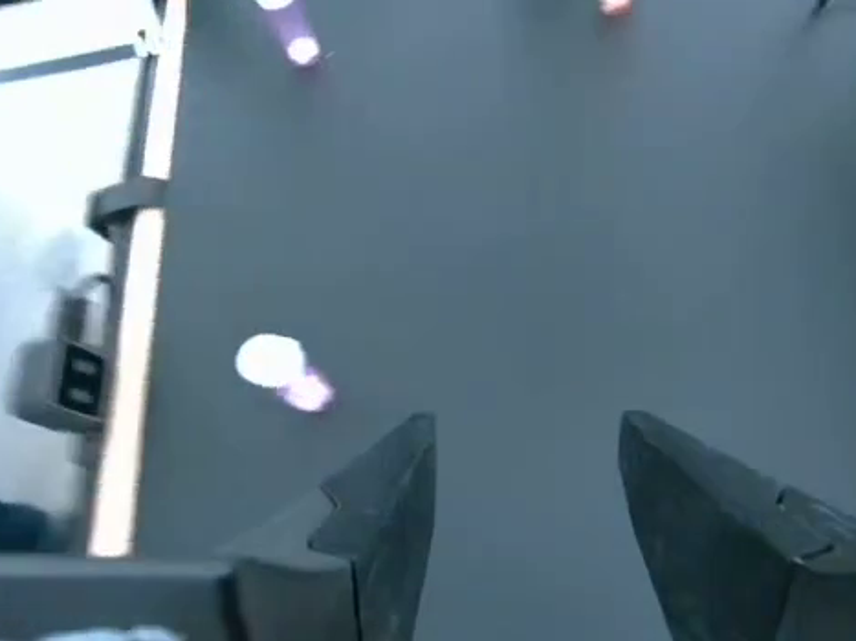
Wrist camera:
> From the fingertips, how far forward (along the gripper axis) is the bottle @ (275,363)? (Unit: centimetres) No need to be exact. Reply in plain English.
The forward offset of the bottle @ (275,363) from the gripper's fingertips along the tool axis is 18 centimetres.
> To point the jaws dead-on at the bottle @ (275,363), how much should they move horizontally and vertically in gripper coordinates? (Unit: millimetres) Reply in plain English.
To center the bottle @ (275,363) on the tool axis, the gripper moves 110 millimetres left and 64 millimetres down.
